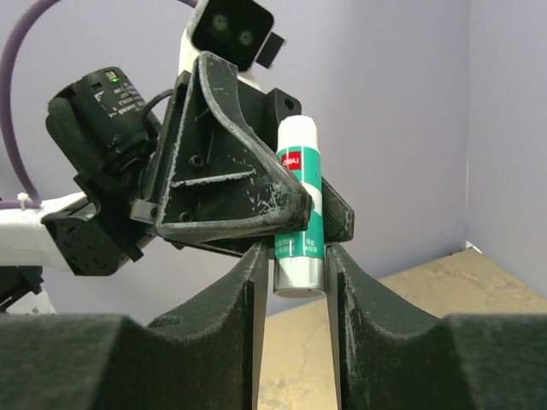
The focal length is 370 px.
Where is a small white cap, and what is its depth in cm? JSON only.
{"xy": [297, 127], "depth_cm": 15.5}
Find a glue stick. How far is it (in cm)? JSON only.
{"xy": [297, 245], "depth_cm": 13.6}
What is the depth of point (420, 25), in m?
0.706
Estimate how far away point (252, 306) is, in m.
0.119
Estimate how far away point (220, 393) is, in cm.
7.8
